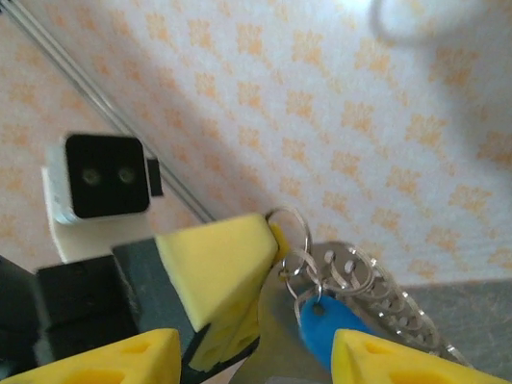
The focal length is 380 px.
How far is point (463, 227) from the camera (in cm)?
57.4
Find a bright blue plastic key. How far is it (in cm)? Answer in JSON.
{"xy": [325, 316], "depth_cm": 11.3}
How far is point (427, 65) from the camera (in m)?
0.448
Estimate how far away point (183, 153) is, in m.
0.844
